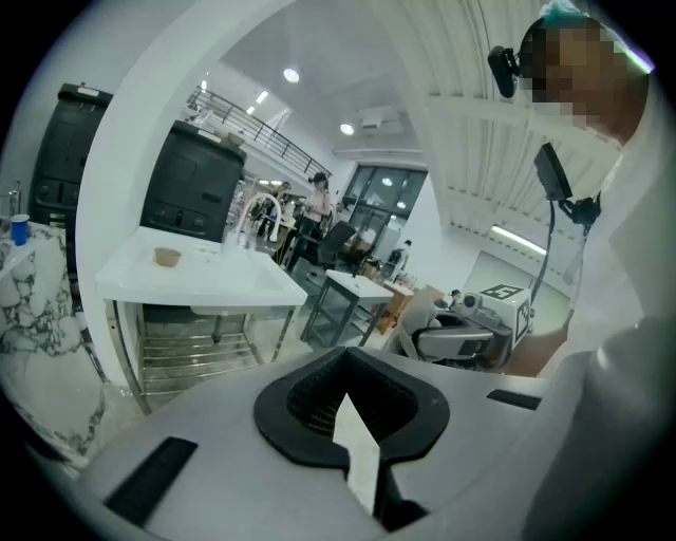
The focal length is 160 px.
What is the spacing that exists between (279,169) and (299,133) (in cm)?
166.9

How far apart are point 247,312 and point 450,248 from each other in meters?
4.472

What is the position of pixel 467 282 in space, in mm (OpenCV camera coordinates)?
(3079, 298, 3378)

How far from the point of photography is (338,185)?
5.987 metres

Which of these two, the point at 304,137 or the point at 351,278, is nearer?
the point at 351,278

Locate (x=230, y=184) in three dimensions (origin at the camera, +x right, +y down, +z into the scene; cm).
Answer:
(-65.4, -50.7, 77.0)

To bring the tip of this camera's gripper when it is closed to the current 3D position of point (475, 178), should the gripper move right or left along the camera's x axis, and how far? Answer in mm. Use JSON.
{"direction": "right", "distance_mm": 1951}

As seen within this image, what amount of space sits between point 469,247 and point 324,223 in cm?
356.1

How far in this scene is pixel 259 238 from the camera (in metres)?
3.346

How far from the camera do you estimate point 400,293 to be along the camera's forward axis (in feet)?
8.039

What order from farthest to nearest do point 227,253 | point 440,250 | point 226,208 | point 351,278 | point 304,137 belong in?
1. point 304,137
2. point 440,250
3. point 351,278
4. point 226,208
5. point 227,253

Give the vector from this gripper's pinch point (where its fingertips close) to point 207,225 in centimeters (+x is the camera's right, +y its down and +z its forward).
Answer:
(-79.7, -31.8, 65.7)

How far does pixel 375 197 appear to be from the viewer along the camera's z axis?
5343 millimetres

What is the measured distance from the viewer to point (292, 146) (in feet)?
15.607

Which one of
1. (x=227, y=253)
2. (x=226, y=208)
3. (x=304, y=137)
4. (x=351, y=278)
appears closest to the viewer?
(x=227, y=253)

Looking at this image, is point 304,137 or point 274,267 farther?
point 304,137

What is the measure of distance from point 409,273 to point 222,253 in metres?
4.302

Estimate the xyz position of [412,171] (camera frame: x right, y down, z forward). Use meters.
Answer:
(2.313, -3.260, 4.573)

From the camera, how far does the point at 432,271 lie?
3.883 meters

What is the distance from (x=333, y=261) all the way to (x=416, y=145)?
14.618 ft

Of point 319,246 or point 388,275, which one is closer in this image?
point 319,246

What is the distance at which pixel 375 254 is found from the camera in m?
5.036

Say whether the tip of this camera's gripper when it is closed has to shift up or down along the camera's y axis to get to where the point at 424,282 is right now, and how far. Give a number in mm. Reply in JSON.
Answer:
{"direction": "down", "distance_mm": 266}

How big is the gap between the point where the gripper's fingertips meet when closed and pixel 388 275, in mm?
4183

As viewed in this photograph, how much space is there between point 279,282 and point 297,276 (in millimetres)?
1945

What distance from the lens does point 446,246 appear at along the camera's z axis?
3.730 metres

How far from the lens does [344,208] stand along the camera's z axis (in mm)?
5997
